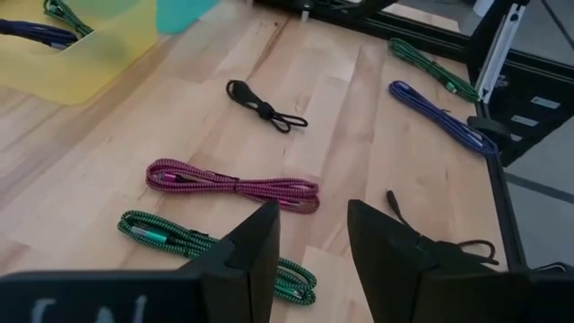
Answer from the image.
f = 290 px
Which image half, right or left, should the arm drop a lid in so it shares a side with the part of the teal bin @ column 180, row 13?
left
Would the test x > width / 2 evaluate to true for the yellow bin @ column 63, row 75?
no
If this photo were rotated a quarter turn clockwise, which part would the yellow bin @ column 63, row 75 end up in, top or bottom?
top
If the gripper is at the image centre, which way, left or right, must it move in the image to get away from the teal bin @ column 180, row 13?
right
